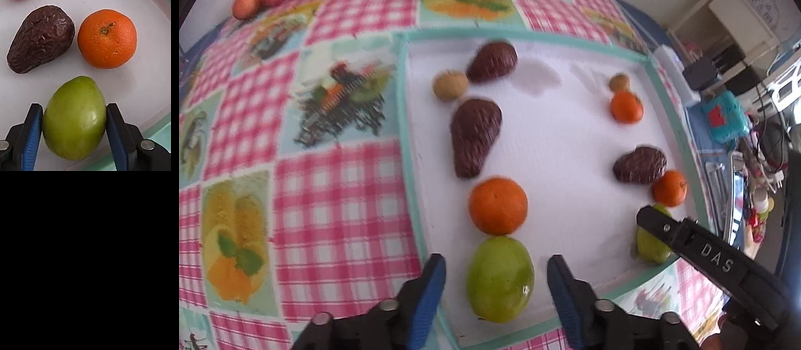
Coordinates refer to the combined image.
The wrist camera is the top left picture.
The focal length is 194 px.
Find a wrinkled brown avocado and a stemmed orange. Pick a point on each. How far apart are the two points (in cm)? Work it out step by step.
Wrinkled brown avocado: pixel (41, 39), depth ≈ 12.0 cm
Stemmed orange: pixel (107, 38), depth ≈ 11.1 cm
Gap in the image plane ≈ 4.0 cm
Depth gap = 12.0 - 11.1 = 0.9 cm
Distance = sqrt(gap in the image plane^2 + depth gap^2) = sqrt(4.0^2 + 0.9^2) = 4.1 cm
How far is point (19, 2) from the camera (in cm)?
16.6
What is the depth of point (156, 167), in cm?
6.1
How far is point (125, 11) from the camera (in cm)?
14.6
